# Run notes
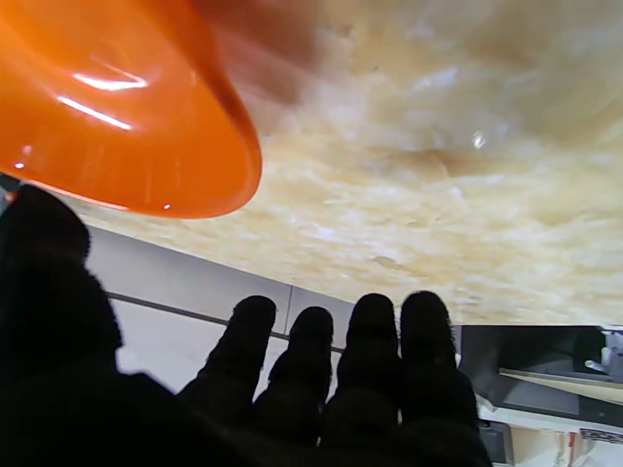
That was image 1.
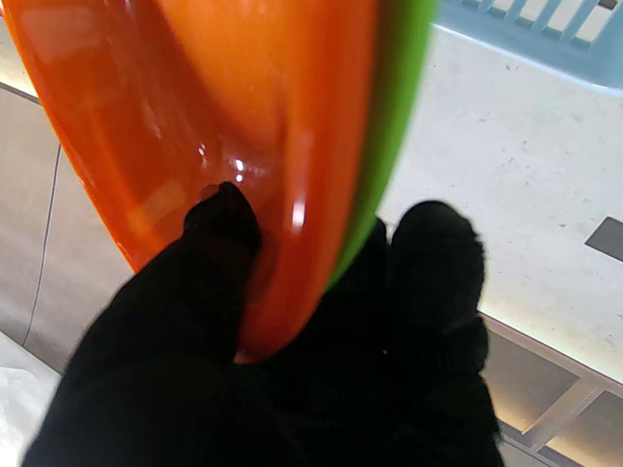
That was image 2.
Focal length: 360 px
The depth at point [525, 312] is 45 cm.
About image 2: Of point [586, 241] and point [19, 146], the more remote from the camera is point [19, 146].
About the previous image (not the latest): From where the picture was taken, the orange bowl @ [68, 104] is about 17 cm away.
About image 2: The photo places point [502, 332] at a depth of 46 cm.
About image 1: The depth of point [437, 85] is 15 cm.
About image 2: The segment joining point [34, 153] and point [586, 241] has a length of 76 cm.
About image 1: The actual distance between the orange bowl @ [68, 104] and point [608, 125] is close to 25 cm.
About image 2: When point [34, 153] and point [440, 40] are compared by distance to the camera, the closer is point [440, 40].
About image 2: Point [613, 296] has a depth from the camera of 42 cm.
